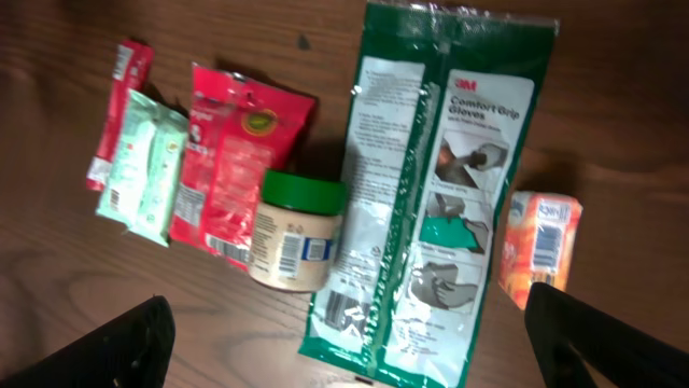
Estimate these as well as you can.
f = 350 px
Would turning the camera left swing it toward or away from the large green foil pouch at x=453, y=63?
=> away from
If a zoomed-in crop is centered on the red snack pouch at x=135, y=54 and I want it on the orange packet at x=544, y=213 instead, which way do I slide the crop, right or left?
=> right
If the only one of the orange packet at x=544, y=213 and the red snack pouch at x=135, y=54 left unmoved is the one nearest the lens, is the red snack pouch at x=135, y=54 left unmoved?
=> no
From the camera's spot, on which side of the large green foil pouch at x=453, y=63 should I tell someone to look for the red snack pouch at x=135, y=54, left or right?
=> left
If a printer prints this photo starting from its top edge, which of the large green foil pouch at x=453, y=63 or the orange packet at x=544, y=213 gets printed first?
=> the large green foil pouch
